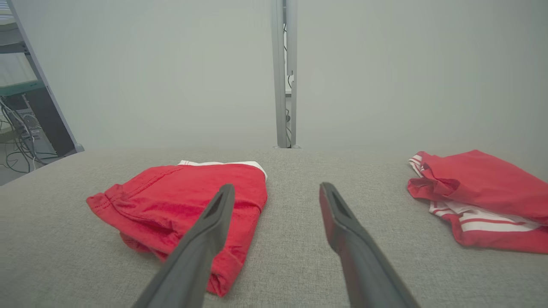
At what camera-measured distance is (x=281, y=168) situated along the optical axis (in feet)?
1.231

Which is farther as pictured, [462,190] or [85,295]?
[462,190]

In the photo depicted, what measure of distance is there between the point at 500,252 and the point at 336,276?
0.179 metres

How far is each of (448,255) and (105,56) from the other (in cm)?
106.4

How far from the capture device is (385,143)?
73.6cm

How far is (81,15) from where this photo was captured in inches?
26.43

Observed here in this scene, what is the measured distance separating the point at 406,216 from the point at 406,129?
56.0 centimetres

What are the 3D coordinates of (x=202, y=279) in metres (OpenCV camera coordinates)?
(-0.023, 0.035, 0.068)

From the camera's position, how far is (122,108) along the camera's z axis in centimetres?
82.5

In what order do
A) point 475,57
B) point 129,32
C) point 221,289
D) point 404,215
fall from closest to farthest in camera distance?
point 221,289
point 404,215
point 475,57
point 129,32

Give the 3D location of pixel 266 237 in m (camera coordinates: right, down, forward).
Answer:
(-0.009, 0.074, 0.237)

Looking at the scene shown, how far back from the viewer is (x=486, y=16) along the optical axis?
0.521 meters

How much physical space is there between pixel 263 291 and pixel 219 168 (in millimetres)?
171

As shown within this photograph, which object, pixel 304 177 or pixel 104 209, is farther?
pixel 304 177

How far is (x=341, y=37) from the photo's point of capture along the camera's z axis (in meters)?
0.613

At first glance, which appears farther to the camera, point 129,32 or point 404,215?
point 129,32

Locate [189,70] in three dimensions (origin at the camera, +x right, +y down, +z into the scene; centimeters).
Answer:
(-29.2, -34.7, 71.9)

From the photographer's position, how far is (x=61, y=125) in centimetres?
125.0

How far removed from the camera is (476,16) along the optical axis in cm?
52.7

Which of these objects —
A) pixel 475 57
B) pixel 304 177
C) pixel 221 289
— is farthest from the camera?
pixel 475 57

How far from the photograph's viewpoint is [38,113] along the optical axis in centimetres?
115.5

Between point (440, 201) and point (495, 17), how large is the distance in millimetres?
634

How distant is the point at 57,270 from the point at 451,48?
93.3 cm
